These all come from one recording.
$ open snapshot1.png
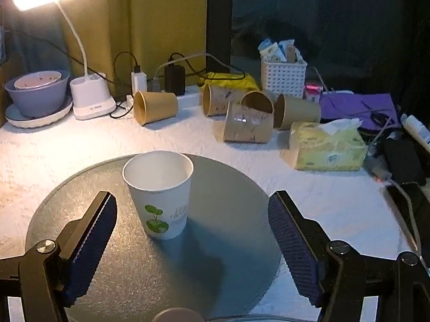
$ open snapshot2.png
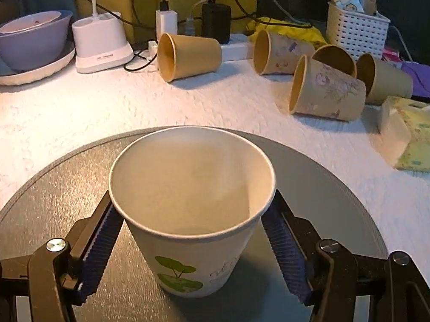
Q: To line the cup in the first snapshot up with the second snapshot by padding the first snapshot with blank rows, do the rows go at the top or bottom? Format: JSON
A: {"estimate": "bottom"}
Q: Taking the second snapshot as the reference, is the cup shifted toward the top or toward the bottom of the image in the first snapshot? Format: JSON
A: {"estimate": "toward the bottom"}
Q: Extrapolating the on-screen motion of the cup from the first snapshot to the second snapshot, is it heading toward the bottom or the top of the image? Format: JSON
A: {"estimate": "the top"}
